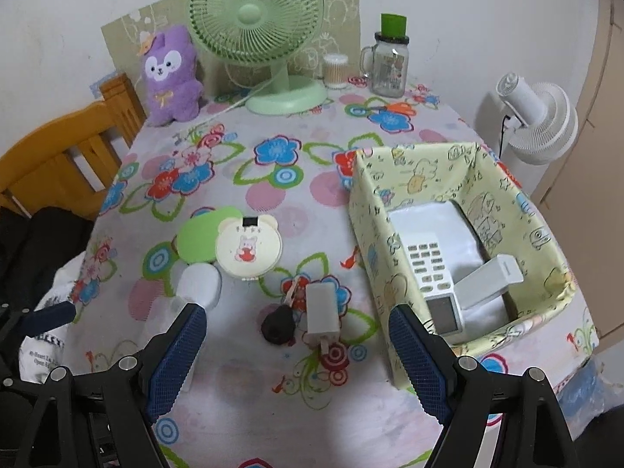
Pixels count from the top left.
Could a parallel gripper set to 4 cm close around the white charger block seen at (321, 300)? yep
